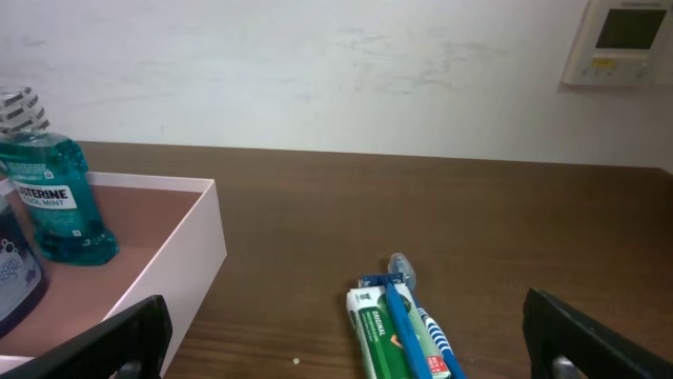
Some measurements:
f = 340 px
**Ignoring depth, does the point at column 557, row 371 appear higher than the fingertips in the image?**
no

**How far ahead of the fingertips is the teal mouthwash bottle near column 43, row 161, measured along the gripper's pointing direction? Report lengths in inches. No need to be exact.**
about 8 inches

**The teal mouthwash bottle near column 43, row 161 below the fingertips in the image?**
no

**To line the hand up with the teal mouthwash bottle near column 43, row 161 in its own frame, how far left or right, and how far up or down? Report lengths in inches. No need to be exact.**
left by 10 inches; down by 1 inch

